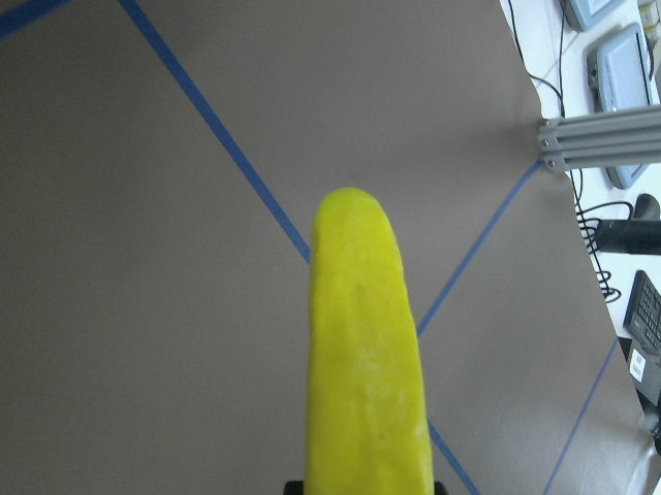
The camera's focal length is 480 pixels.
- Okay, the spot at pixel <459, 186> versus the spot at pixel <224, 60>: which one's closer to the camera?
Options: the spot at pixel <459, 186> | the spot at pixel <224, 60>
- the spot at pixel <224, 60>
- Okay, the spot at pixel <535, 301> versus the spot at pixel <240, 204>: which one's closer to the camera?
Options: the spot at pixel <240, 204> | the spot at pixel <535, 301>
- the spot at pixel <240, 204>
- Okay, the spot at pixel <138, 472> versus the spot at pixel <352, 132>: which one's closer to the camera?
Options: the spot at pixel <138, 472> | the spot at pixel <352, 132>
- the spot at pixel <138, 472>
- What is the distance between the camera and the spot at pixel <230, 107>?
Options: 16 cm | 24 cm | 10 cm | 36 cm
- 36 cm
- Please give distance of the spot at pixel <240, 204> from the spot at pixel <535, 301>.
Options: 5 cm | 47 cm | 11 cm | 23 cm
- 47 cm
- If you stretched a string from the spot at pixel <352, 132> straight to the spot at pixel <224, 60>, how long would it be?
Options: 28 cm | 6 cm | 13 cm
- 13 cm
